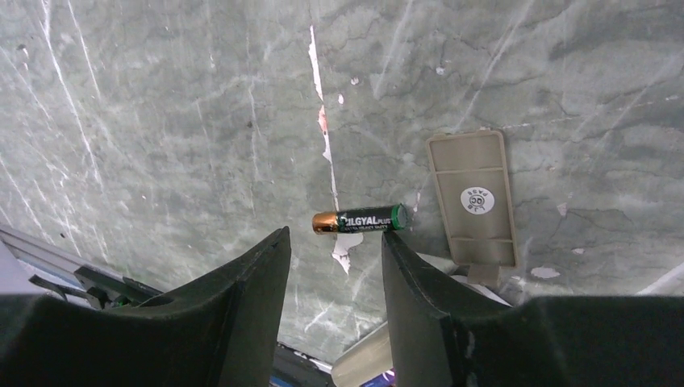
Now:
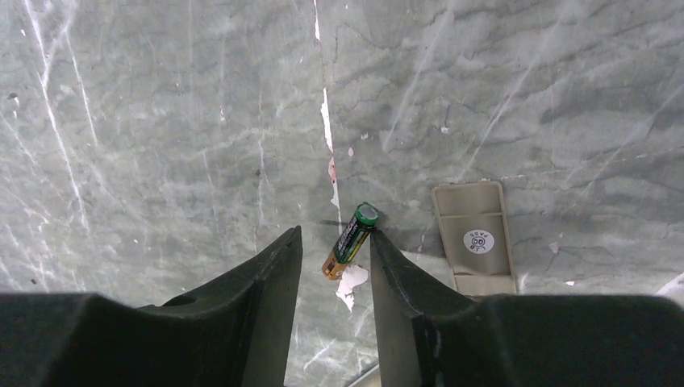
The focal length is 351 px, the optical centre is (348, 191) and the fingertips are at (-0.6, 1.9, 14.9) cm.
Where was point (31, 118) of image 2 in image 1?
[40, 70]
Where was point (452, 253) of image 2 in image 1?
[449, 213]
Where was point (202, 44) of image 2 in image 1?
out of view
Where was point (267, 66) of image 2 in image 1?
[252, 3]
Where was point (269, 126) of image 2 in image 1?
[258, 72]
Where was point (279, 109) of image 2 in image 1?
[267, 52]
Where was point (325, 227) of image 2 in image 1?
[319, 183]
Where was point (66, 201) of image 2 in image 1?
[80, 156]
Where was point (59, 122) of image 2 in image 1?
[64, 73]
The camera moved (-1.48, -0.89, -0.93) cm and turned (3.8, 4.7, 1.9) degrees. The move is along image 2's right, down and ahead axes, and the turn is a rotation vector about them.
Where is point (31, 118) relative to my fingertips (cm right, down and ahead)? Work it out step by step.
Match in image 1: (40, 70)
Lens distortion: small
Without the rotation = (40, 70) rotated by (-3.8, -4.7, -1.9) degrees = (-12, 98)
Shift in x = -12 - 31 = -43 px
Pixels from centre = -12 - 348 = -360 px
Depth = (focal length × move right - pixels from centre × move ahead) / shift = (351 × (-1.48) - (-360) × (-0.93)) / (-43) = (-519.48 - 334.8) / (-43) = -854.28 / (-43) = 19.9 cm
Right of the camera ≈ -18.2 cm
Down from the camera ≈ -4.2 cm
Offset = (right, down, depth) - fingertips = (-18.2, -4.2, 19.9) - (-0.6, 1.9, 14.9) = (-17.6, -6.1, 5.0) cm
Would closing now pinch that exact spot? no
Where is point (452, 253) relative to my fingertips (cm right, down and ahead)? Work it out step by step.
Match in image 1: (449, 213)
Lens distortion: small
Without the rotation = (449, 213) rotated by (-3.8, -4.7, -1.9) degrees = (420, 233)
Shift in x = 420 - 452 = -32 px
Pixels from centre = 420 - 348 = 72 px
Depth = (focal length × move right - pixels from centre × move ahead) / shift = (351 × (-1.48) - 72 × (-0.93)) / (-32) = (-519.48 - (-66.96)) / (-32) = -452.52 / (-32) = 14.1 cm
Right of the camera = (x - centre x) × depth / focal length = (452 - 348) × 14.1 / 351 = 4.2 cm
Down from the camera = (y - centre y) × depth / focal length = (253 - 191) × 14.1 / 351 = 2.5 cm
Offset = (right, down, depth) - fingertips = (4.2, 2.5, 14.1) - (-0.6, 1.9, 14.9) = (4.8, 0.6, -0.8) cm
Would closing now pinch that exact spot? maybe
